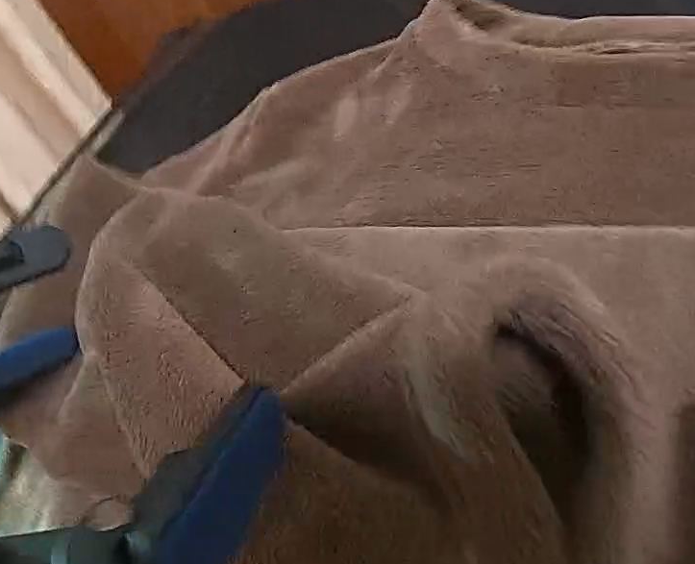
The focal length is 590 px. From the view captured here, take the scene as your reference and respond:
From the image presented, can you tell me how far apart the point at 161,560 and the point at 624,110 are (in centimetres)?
20.0

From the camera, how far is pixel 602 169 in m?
0.183

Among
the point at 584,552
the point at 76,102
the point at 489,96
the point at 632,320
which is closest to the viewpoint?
the point at 584,552

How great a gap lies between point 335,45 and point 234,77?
10.6 centimetres

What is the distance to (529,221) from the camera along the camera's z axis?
0.188 meters

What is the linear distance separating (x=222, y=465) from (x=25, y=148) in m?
1.028

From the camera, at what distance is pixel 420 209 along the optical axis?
0.217 m

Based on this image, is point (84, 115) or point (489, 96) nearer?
point (489, 96)

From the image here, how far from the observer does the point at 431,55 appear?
259 mm

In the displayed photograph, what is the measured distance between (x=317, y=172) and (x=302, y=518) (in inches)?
7.35

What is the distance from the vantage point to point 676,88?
179 mm

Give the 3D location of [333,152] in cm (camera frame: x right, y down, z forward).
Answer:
(-0.8, -6.0, 27.4)

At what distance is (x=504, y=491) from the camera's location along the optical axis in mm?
96

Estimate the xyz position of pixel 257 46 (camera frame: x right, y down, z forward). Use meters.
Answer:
(-0.084, -0.195, 0.471)

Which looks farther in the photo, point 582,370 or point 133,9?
point 133,9

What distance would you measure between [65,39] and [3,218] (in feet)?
1.487

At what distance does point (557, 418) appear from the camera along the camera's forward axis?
10.4 centimetres

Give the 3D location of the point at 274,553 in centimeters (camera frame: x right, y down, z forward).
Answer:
(-1.7, 5.4, 10.9)

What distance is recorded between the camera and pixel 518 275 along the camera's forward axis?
106mm

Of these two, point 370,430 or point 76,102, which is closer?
point 370,430

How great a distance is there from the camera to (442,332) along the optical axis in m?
0.105

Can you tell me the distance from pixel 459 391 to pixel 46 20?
1.256m

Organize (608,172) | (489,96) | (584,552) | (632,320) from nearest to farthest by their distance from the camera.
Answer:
(584,552)
(632,320)
(608,172)
(489,96)
